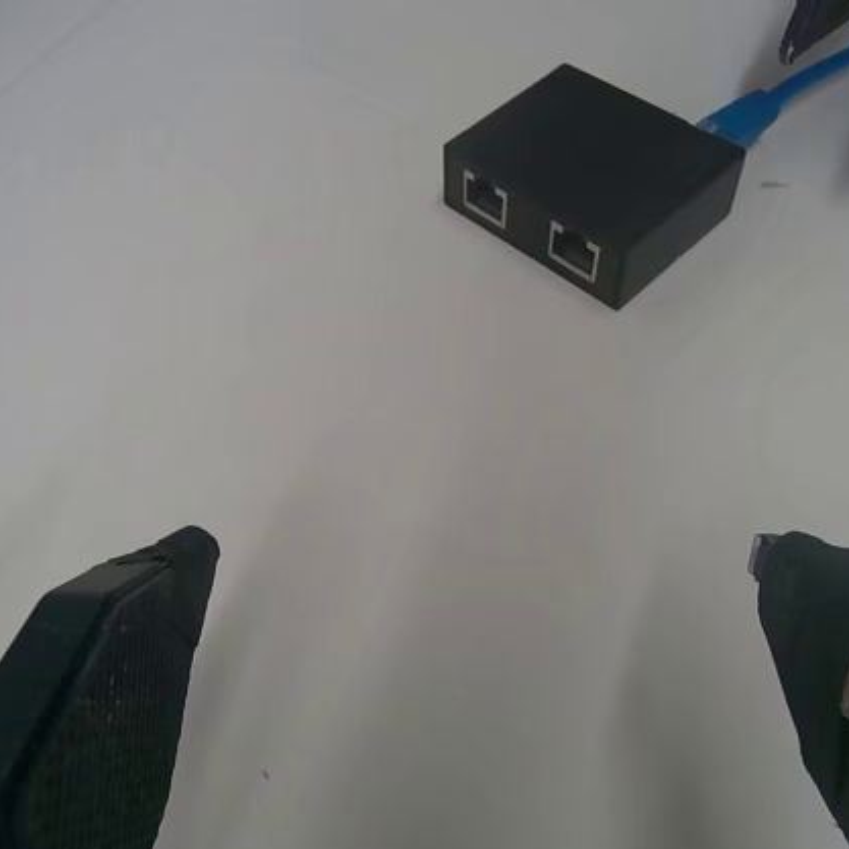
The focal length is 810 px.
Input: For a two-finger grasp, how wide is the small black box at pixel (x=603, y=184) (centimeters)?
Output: 5.9 centimeters
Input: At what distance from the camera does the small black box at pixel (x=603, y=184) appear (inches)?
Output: 7.2 inches
